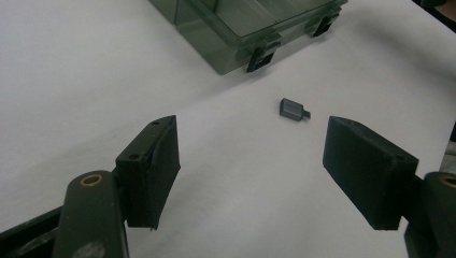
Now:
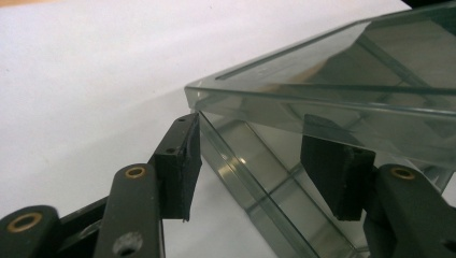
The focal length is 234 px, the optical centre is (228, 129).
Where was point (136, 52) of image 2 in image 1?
out of view
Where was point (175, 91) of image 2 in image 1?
out of view
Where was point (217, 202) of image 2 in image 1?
[153, 20]
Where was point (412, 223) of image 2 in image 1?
on the gripper
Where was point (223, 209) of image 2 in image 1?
[157, 24]
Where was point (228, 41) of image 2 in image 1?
out of view
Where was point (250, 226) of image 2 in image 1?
[178, 35]
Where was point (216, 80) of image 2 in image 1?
out of view
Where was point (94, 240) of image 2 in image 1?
on the gripper
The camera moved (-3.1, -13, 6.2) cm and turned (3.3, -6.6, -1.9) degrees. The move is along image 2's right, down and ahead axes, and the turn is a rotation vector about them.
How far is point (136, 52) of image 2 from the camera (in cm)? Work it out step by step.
Match in image 1: out of view, so can't triangulate
Depth by eye: about 20.1 cm
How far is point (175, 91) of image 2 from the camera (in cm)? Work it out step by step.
Match in image 1: out of view, so can't triangulate
Depth by eye: about 18.8 cm
